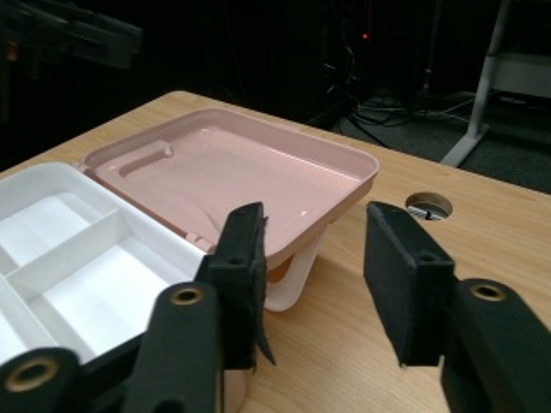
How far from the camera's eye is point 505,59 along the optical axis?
4.603 ft

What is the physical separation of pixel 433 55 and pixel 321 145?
6.246ft

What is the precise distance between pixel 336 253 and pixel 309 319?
7.8cm

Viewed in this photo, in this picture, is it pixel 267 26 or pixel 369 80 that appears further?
pixel 369 80

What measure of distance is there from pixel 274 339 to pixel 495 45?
4.931ft

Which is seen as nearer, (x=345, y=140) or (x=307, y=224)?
(x=307, y=224)

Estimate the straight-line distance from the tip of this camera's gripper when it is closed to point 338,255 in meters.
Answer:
0.26

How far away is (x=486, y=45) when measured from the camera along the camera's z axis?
174.2 cm

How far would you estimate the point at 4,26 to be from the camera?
256mm

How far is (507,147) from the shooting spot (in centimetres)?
159.2

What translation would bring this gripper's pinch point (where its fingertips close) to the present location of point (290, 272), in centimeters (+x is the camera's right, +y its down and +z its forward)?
(-0.1, 4.1, 15.5)

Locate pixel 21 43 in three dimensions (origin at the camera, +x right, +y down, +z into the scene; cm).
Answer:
(-17.6, -11.3, 26.3)

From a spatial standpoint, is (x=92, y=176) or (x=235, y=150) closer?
(x=92, y=176)

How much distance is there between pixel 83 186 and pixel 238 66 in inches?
56.38

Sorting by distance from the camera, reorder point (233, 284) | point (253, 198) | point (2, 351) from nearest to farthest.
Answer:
point (233, 284), point (2, 351), point (253, 198)

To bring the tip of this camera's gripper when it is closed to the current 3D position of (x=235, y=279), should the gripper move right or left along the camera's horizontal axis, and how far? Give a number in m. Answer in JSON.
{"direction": "left", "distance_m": 0.019}

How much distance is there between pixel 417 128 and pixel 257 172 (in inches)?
64.68

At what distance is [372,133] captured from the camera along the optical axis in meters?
1.79

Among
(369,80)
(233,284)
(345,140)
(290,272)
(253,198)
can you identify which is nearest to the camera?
(233,284)

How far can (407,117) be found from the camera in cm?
186.6

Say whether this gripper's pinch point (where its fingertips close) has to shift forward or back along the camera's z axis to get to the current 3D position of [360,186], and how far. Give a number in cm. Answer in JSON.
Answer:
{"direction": "forward", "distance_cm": 16.1}

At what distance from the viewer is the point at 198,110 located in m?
0.40

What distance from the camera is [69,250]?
9.12 inches

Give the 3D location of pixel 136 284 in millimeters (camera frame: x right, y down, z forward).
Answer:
(-83, 47, 227)

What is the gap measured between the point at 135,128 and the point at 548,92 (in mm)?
1513

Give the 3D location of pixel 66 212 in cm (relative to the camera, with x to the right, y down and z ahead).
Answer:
(-16.0, 0.5, 29.0)

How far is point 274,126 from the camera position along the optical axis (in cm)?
36.1
